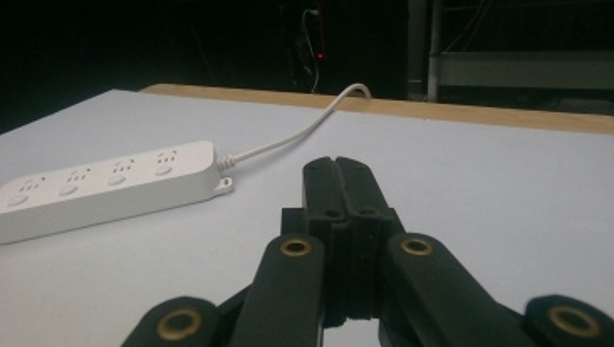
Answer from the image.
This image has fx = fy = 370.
Pixel 331,72 is further than pixel 56,240 by how much?
[A] 190.9 cm
[B] 86.9 cm
Answer: [A] 190.9 cm
Estimate the camera's range to pixel 559,217.
[A] 26.9 cm
[B] 17.6 cm
[C] 41.2 cm
Answer: [A] 26.9 cm
Compute the depth of pixel 478,275 in camera coordinates.
[A] 15.2 cm
[B] 23.2 cm
[C] 9.9 cm
Answer: [B] 23.2 cm
Which of pixel 594,205 or pixel 524,29 is the shorter distance from the camera?
[A] pixel 524,29
[B] pixel 594,205
Answer: [B] pixel 594,205
Pixel 287,108 is how far from the camera?
[A] 32.1 cm
[B] 52.0 cm
[C] 84.3 cm
Answer: [B] 52.0 cm
